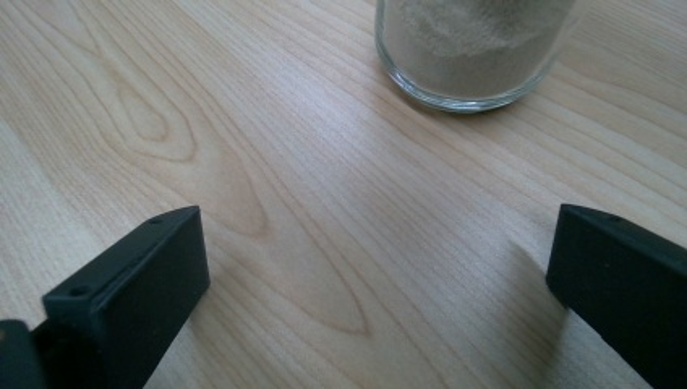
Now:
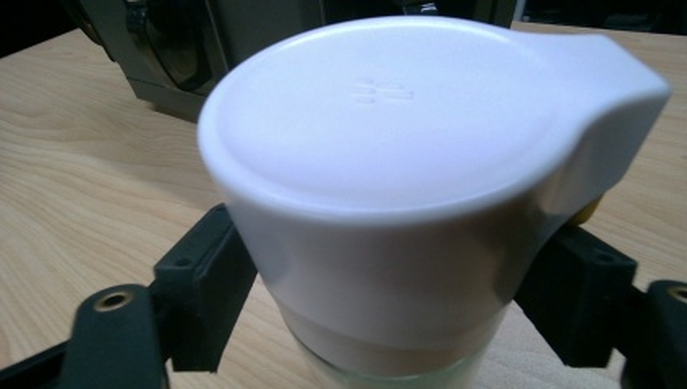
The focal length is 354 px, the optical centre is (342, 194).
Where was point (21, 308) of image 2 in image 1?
[52, 38]
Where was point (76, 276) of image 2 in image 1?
[105, 22]
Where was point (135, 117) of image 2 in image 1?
out of view
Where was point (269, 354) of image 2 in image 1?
[281, 126]
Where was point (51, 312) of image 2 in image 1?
[80, 47]
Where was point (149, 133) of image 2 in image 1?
out of view
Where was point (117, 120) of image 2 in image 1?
out of view
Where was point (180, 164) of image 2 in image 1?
out of view
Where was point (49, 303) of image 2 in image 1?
[78, 40]
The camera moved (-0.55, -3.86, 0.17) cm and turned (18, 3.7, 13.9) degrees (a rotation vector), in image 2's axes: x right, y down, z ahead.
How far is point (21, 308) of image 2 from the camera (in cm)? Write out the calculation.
Match in image 1: (52, 38)
Lens distortion: small
Corrected for the turn = (52, 38) rotated by (-18, -3.7, -13.9) degrees = (13, 227)
Shift in y = 227 − 308 = -81 px
Pixels from centre = 227 − 194 = 33 px
Depth = (focal length × move down − pixels from centre × move ahead) ÷ shift = (354 × (-3.86) − 33 × 0.17) ÷ (-81) = (-1366.44 − 5.61) ÷ (-81) = -1372.05 ÷ (-81) = 16.9 cm
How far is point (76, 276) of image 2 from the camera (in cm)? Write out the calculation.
Match in image 1: (105, 22)
Lens distortion: small
Corrected for the turn = (105, 22) rotated by (-18, -3.7, -13.9) degrees = (68, 200)
Shift in y = 200 − 276 = -76 px
Pixels from centre = 200 − 194 = 6 px
Depth = (focal length × move down − pixels from centre × move ahead) ÷ shift = (354 × (-3.86) − 6 × 0.17) ÷ (-76) = (-1366.44 − 1.02) ÷ (-76) = -1367.46 ÷ (-76) = 18.0 cm
